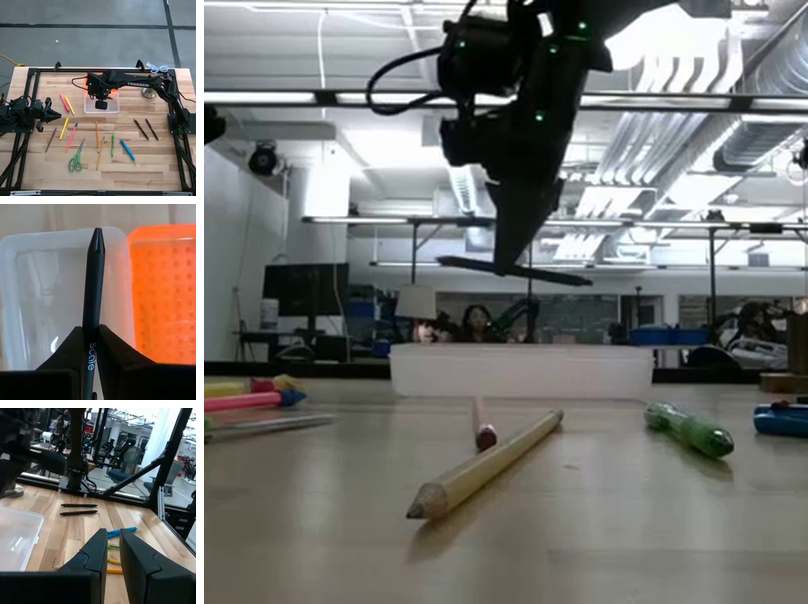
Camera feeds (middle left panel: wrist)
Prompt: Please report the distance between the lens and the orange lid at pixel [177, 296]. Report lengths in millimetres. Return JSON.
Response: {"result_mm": 244}

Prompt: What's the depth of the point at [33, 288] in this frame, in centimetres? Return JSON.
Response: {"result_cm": 19.9}

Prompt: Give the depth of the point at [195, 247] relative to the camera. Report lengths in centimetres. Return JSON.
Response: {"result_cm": 24.6}

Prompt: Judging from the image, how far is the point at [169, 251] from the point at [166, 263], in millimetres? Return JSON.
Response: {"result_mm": 16}

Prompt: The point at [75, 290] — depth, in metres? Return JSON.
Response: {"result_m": 0.212}

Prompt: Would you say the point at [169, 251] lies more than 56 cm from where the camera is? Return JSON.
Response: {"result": false}

